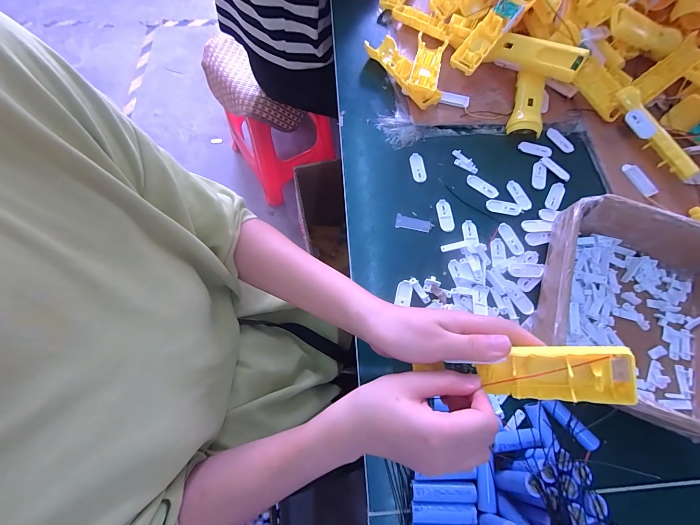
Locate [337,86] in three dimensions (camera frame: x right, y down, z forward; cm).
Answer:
(-2.2, -30.7, 53.6)

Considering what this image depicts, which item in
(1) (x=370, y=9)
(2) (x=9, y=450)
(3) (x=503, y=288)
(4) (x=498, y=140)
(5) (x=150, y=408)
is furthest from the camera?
(1) (x=370, y=9)

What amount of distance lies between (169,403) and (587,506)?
37.5 cm

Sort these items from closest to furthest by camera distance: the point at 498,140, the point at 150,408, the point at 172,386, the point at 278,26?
the point at 150,408
the point at 172,386
the point at 498,140
the point at 278,26

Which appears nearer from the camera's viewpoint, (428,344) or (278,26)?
(428,344)

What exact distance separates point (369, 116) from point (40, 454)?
1.697ft

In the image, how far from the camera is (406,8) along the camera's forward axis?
0.56 m

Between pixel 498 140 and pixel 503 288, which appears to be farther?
pixel 498 140

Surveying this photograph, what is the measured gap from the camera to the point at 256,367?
0.40 meters

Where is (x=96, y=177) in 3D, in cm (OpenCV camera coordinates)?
(-16.3, -5.5, 19.7)

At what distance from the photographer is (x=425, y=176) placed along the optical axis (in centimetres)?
46.5

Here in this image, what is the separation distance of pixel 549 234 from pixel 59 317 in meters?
0.53

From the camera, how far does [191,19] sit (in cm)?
169.8

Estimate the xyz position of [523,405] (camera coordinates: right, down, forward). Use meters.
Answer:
(0.201, 0.166, 0.357)

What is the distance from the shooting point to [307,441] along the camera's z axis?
252mm

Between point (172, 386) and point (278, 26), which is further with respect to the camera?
point (278, 26)

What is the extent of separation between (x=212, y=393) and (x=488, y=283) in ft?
1.17

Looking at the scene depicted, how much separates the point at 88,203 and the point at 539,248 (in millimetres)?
493

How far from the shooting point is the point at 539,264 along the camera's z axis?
42.2 centimetres

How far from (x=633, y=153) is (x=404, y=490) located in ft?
1.95

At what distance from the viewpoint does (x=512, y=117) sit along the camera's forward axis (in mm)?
493

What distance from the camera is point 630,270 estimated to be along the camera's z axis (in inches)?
15.84

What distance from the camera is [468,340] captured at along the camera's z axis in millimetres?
242
